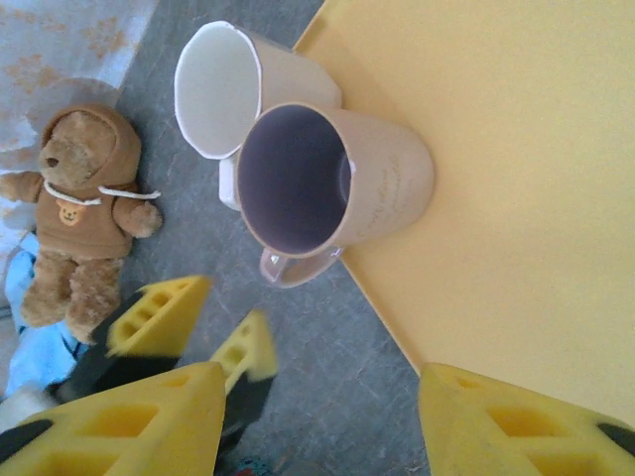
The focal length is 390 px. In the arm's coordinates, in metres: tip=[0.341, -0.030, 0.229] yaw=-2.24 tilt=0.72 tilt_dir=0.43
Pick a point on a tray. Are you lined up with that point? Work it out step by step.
Tray: at (508, 287)
Where the gripper would land, going straight down: (517, 250)
Gap right in the picture: about -0.004 m
Gap up in the picture: about -0.026 m
Picture right, in the arm's axes = (cos(yaw), sin(yaw)) = (cos(-2.24), sin(-2.24)) = (-0.620, -0.784)
Picture up, in the arm's axes = (-sin(yaw), cos(yaw)) = (0.784, -0.620)
Move = gap right * picture right + gap up * picture up = -0.004 * (-0.620, -0.784) + (-0.026) * (0.784, -0.620) = (-0.018, 0.019) m
Target = tip + move = (0.341, -0.030) + (-0.018, 0.019) = (0.323, -0.011) m
Distance to move = sqrt((-0.018)^2 + 0.019^2) = 0.026 m
Lined up (within 0.02 m)? 0.026 >= 0.02, so no
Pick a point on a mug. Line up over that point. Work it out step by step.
Mug: at (232, 74)
Where the gripper would land, going straight down: (517, 250)
Gap right in the picture: about -0.173 m
Gap up in the picture: about 0.121 m
Picture right, in the arm's axes = (cos(yaw), sin(yaw)) = (cos(-2.24), sin(-2.24)) = (-0.620, -0.784)
Picture up, in the arm's axes = (-sin(yaw), cos(yaw)) = (0.784, -0.620)
Move = gap right * picture right + gap up * picture up = -0.173 * (-0.620, -0.784) + 0.121 * (0.784, -0.620) = (0.202, 0.061) m
Target = tip + move = (0.341, -0.030) + (0.202, 0.061) = (0.543, 0.031) m
Distance to move = sqrt(0.202^2 + 0.061^2) = 0.211 m
Lined up already (within 0.02 m)? 0.211 >= 0.02, so no
